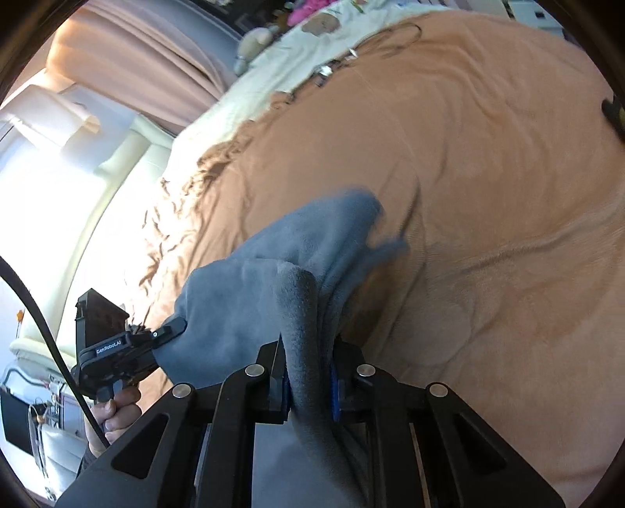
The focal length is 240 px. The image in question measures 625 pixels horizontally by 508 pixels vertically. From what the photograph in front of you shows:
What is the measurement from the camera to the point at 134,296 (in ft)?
2.703

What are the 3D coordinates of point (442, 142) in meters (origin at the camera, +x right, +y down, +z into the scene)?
(0.124, -0.118, 0.191)

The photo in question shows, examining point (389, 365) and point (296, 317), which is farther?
point (389, 365)

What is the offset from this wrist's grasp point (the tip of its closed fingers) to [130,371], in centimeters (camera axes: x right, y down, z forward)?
(-14.7, 4.8, 2.1)

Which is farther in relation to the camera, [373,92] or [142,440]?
[373,92]

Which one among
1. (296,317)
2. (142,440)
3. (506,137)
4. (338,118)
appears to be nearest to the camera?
(142,440)

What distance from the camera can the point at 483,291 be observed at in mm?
132

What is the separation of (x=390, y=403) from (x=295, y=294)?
0.051m

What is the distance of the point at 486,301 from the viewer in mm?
128

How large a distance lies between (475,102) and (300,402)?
298 mm

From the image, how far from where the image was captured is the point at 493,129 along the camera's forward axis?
156mm

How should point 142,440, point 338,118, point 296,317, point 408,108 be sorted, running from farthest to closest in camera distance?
point 338,118 → point 408,108 → point 296,317 → point 142,440

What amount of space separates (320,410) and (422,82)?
35.6 cm

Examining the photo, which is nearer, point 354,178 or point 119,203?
point 354,178

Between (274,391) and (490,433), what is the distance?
73 millimetres

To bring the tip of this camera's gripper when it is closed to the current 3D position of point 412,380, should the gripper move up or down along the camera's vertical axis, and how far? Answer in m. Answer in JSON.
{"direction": "down", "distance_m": 0.036}

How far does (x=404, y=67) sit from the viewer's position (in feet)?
0.869

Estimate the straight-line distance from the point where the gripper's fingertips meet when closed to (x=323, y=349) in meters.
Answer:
0.031

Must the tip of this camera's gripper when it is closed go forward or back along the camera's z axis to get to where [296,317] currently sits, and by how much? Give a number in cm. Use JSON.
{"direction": "back", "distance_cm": 4.1}

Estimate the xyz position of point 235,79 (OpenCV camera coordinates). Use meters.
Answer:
(-0.425, -1.055, 1.067)

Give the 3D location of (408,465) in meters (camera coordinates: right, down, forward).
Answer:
(0.023, 0.048, 0.043)

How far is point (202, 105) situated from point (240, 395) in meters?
1.693

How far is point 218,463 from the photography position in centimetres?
4.4

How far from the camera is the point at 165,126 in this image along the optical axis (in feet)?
4.452

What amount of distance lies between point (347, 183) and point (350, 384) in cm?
22.2

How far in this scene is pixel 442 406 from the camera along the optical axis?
0.202ft

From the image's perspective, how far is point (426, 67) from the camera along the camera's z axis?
0.236 metres
